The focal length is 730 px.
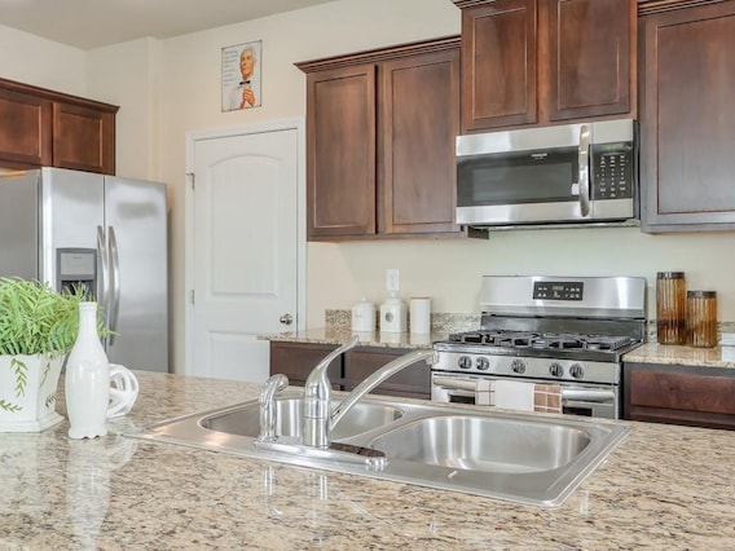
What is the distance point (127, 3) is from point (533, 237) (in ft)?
8.46

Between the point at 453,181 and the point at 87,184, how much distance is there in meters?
1.99

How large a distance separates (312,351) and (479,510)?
2.48 meters

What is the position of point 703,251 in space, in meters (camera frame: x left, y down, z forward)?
(-1.45, -0.10, 3.20)

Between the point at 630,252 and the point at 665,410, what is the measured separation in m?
0.90

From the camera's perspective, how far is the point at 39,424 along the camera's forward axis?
153cm

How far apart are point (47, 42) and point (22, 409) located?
3.88m

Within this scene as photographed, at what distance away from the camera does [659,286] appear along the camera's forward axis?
3192 millimetres

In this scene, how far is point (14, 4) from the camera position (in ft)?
13.3

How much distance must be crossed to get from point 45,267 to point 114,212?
0.56 m

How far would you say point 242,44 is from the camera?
444cm

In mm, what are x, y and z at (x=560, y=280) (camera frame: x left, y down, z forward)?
(-905, 21, 3459)

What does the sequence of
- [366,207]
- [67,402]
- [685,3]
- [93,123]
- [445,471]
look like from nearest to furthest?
[445,471]
[67,402]
[685,3]
[366,207]
[93,123]

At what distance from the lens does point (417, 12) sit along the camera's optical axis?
3.86 m

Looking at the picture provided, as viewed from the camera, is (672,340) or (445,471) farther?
(672,340)

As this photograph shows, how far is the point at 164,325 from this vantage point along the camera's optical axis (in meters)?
4.46

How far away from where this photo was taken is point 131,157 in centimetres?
475

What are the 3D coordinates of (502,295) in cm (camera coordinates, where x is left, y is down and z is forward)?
(-66, 10, 360)

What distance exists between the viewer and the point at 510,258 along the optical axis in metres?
3.62

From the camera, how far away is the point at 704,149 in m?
2.89

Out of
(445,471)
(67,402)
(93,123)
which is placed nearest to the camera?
(445,471)

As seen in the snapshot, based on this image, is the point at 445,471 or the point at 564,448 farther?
the point at 564,448

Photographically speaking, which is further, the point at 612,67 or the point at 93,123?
the point at 93,123
